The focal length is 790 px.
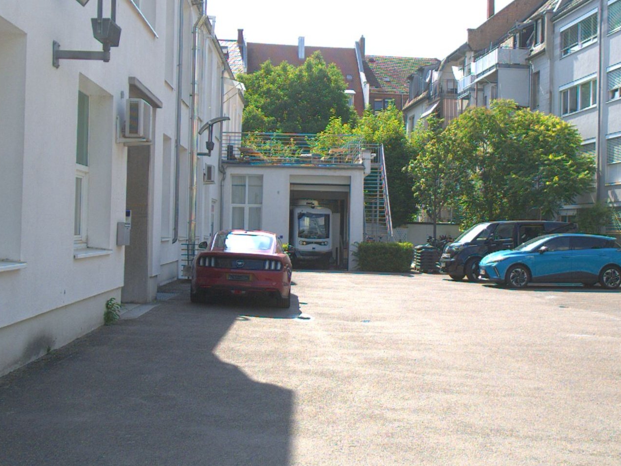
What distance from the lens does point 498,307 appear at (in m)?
16.0

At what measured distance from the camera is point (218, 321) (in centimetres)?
1239

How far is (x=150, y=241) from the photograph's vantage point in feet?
47.2

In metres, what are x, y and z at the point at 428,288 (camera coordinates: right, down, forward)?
(3.12, 1.39, 20.88)

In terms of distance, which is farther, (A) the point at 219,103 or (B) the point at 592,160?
(B) the point at 592,160

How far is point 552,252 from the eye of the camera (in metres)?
22.3

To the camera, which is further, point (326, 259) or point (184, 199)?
point (326, 259)

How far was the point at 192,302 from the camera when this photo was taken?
1491 cm

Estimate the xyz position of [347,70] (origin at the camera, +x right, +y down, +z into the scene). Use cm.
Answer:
(375, -1543, 7802)

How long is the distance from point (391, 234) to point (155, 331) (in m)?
24.9

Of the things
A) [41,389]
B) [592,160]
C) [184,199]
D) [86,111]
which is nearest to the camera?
[41,389]

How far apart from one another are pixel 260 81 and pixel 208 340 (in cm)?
5711

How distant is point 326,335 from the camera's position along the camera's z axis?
11.4 m

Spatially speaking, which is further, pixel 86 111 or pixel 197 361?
pixel 86 111

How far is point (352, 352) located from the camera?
9743 mm

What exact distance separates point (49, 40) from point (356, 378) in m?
4.61

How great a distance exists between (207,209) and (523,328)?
17.3 m

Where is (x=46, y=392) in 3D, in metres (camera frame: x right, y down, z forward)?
(-2.27, 1.31, 6.82)

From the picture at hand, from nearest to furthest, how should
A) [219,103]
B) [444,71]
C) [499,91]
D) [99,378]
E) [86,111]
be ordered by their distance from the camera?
[99,378], [86,111], [219,103], [499,91], [444,71]

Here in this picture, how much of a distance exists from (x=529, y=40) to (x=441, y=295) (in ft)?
108

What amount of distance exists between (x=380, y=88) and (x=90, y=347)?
68.5 meters

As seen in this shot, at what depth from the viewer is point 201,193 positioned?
25.2 metres

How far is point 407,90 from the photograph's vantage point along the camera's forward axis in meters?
75.2
